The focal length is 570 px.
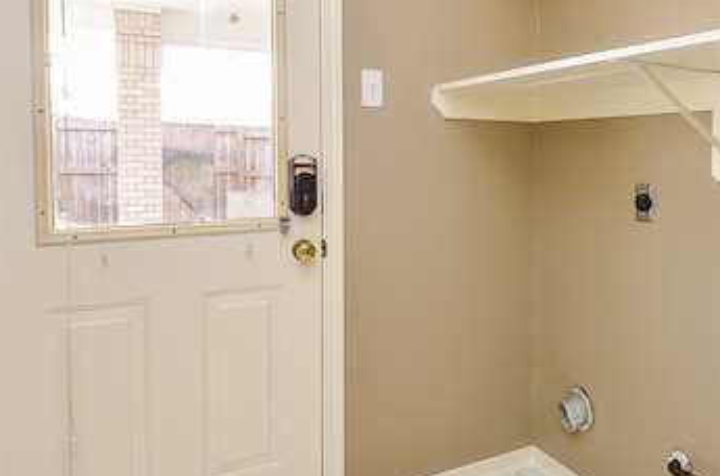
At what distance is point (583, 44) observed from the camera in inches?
71.1

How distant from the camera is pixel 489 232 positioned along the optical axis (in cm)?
206

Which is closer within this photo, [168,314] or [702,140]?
[702,140]

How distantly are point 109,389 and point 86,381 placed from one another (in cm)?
6

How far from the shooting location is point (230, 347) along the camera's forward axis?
5.98ft

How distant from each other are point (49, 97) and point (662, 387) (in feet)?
6.12

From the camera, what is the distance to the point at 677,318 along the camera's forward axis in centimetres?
153

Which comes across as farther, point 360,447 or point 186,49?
point 360,447

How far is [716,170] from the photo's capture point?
4.39 ft

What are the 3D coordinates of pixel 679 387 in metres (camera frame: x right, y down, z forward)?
(0.93, 0.43, 1.55)

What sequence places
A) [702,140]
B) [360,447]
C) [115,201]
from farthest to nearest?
[360,447]
[115,201]
[702,140]

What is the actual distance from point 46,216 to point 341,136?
798mm

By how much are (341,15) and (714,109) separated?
1128 millimetres

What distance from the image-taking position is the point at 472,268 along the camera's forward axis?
2.05 m

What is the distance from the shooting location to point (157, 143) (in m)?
1.68

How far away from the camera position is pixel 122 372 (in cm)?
173

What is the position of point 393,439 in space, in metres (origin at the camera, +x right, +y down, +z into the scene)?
(0.14, 0.68, 2.03)

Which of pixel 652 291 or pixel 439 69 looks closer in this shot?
pixel 652 291

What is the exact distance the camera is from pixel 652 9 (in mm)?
1511

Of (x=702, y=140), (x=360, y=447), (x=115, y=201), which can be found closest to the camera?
(x=702, y=140)

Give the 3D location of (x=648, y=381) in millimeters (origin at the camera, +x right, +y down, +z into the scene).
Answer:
(891, 439, 1658)

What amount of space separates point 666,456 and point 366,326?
3.29 feet

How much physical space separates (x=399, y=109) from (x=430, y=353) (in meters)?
0.86
